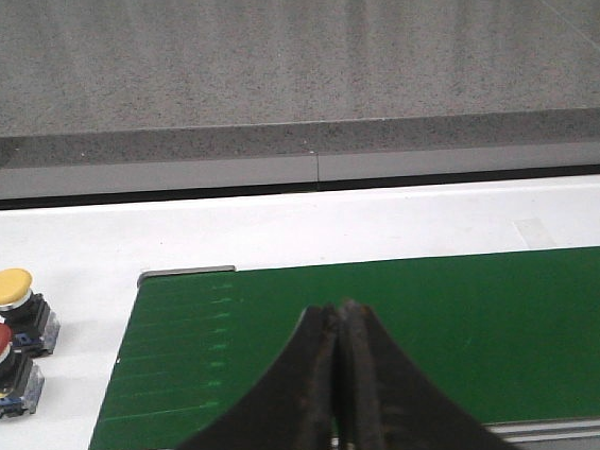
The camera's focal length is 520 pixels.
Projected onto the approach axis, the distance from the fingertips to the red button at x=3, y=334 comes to 234 mm.
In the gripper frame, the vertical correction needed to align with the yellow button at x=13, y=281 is 119 mm down.
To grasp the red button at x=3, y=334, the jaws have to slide left.
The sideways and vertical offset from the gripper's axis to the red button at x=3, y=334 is 236 mm left and 137 mm down.
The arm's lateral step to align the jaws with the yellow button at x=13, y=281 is 252 mm left.
